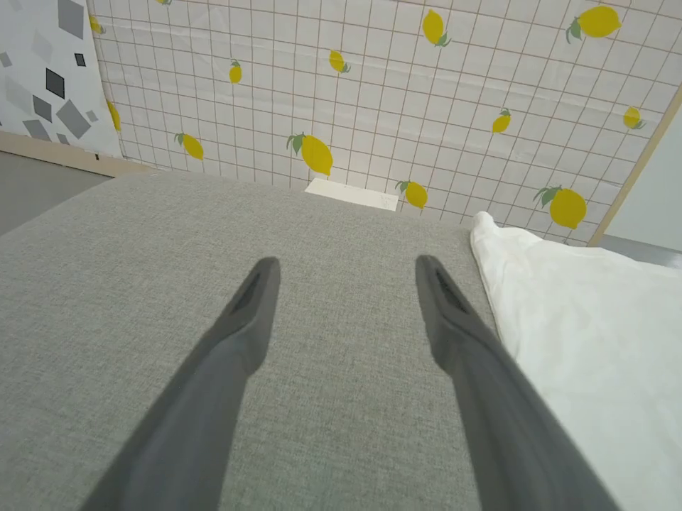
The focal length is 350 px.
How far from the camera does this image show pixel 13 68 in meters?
0.886

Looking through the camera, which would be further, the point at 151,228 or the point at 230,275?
the point at 151,228

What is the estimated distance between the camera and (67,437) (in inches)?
5.94

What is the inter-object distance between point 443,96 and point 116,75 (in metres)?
0.796

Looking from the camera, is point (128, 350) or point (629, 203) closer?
point (128, 350)

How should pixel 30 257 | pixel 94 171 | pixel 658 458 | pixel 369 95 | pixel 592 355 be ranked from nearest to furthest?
pixel 658 458
pixel 592 355
pixel 30 257
pixel 369 95
pixel 94 171

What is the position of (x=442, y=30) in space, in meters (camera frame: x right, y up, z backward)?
(0.192, 0.429, -0.650)

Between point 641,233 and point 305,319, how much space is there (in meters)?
1.114

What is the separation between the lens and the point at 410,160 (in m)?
0.805

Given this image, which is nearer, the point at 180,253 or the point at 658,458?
the point at 658,458

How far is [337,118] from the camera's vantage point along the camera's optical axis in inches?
31.01

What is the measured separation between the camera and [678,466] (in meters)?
0.164

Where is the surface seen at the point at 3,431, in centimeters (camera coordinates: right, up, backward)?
(-15.2, -8.0, -14.9)

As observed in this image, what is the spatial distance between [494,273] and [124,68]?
0.979 metres

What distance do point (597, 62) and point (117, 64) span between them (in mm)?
1050

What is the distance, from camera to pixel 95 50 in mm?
809

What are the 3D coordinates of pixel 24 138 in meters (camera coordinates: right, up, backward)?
(-0.984, 0.365, -1.022)

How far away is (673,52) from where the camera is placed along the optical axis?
587 mm

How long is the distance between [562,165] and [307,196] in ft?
2.100

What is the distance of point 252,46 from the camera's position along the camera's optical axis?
2.416 ft

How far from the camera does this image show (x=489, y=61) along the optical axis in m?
0.662

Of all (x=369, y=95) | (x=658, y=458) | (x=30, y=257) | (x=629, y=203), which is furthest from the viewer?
(x=629, y=203)

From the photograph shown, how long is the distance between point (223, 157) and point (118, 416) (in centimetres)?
84.9
